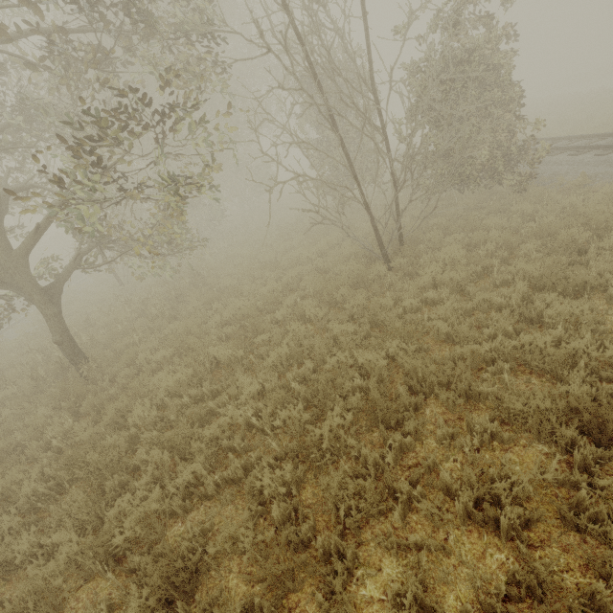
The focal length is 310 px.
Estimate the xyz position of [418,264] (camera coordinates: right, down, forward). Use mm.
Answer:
(2851, -1065, 7832)

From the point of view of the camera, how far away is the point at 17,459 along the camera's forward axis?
5.44 meters

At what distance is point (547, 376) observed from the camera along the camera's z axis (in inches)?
169

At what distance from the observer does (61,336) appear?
7453 millimetres

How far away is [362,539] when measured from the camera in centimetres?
332

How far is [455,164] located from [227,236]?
13556mm

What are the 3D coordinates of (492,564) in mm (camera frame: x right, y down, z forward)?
(1730, 2397, 2846)

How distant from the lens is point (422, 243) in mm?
9375

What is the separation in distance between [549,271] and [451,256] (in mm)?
1991

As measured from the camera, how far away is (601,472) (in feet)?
10.5

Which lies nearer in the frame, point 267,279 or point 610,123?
point 267,279

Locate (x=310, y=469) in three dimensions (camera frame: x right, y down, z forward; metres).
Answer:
(0.06, 2.24, 4.21)

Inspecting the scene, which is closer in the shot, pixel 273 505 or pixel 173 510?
pixel 273 505

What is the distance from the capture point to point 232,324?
8.40 metres

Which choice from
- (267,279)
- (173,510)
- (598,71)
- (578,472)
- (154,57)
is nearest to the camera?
(578,472)

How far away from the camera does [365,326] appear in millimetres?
6555

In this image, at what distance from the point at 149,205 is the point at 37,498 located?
17985mm

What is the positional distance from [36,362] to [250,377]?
825 cm

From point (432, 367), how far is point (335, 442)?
1761 mm

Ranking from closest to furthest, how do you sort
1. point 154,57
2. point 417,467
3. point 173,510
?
point 417,467, point 173,510, point 154,57

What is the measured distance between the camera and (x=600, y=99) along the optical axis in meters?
22.6

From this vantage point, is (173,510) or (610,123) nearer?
(173,510)

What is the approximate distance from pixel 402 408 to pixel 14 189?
33.1 feet
